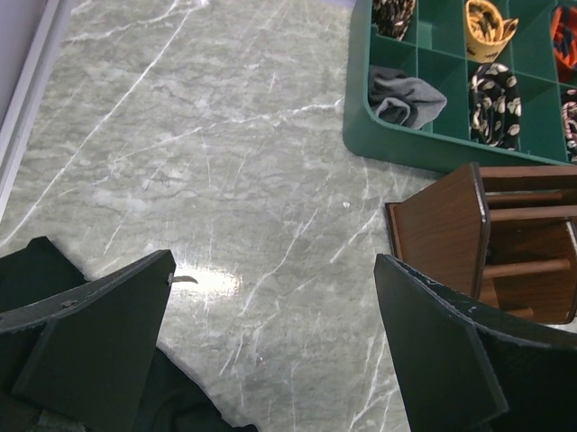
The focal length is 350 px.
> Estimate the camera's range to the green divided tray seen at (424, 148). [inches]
About 14.0 in.
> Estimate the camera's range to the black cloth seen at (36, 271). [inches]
About 11.2 in.
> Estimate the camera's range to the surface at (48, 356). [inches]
About 2.9 in.
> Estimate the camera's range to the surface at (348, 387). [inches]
About 13.2 in.
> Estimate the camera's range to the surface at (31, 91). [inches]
About 13.9 in.
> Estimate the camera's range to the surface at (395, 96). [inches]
About 13.4 in.
